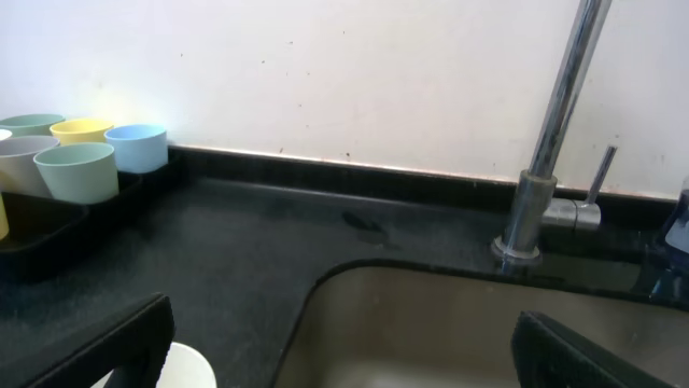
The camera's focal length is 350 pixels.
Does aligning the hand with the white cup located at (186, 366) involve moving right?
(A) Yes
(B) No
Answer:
(B) No
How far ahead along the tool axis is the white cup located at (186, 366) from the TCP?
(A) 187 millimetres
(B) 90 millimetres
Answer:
(B) 90 millimetres
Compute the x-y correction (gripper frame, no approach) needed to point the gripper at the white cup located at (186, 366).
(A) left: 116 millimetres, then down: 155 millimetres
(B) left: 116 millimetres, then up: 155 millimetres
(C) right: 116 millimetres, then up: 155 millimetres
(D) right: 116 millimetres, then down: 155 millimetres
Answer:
(A) left: 116 millimetres, then down: 155 millimetres
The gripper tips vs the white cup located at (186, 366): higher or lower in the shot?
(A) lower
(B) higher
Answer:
(B) higher
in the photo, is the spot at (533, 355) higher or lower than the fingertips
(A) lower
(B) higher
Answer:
(A) lower
